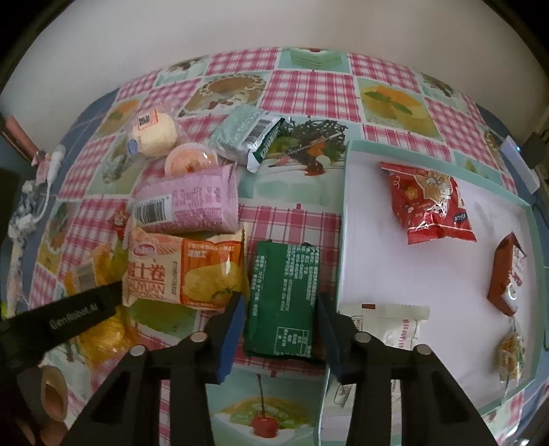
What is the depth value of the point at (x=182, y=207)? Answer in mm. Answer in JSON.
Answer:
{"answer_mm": 140}
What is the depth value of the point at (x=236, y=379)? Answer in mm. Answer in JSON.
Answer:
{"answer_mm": 127}
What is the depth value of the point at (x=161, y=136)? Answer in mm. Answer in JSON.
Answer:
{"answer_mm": 179}
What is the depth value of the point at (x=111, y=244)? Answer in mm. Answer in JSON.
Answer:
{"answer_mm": 172}
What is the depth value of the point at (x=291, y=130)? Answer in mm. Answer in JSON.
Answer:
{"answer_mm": 202}
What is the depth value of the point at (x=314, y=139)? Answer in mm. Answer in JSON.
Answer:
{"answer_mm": 196}
